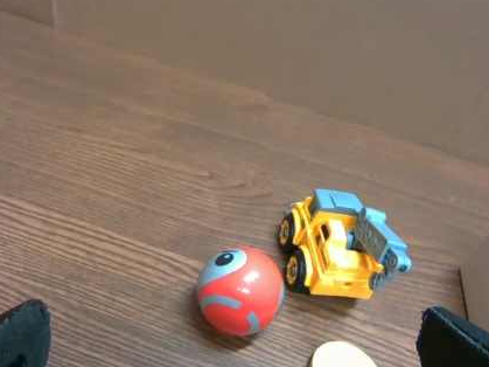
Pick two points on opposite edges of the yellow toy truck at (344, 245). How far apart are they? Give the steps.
Physical size ≈ 8.3 cm
Edge pixels: (341, 295), (349, 193)
Apparent size = √((349 - 341)² + (295 - 193)²) = 102 px
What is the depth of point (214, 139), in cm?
46.2
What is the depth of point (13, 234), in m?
0.286
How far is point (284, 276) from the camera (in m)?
0.317
